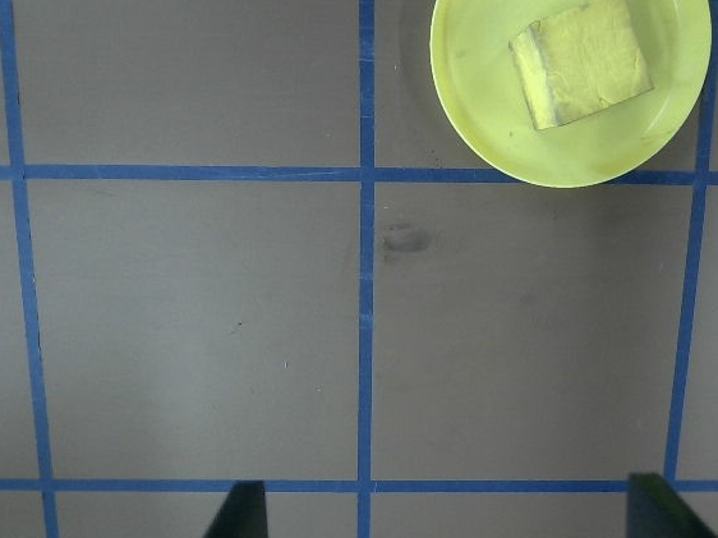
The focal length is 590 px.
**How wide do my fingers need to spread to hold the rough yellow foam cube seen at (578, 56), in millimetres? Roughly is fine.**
Approximately 73 mm.

